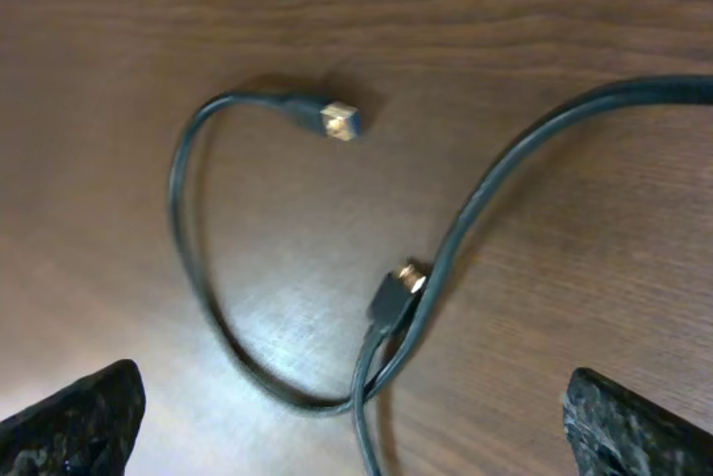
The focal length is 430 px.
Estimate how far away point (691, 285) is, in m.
0.119
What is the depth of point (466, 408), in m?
0.165
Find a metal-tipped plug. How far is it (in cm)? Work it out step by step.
Position in the image: (343, 122)
Opposite edges: (323, 120), (359, 120)
Size in pixels = 359 - 323 = 36 px
True size ~ 1.4 cm
Depth = focal length * true size / size in pixels = 430 * 1.4 / 36 = 16.7 cm
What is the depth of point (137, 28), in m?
0.244
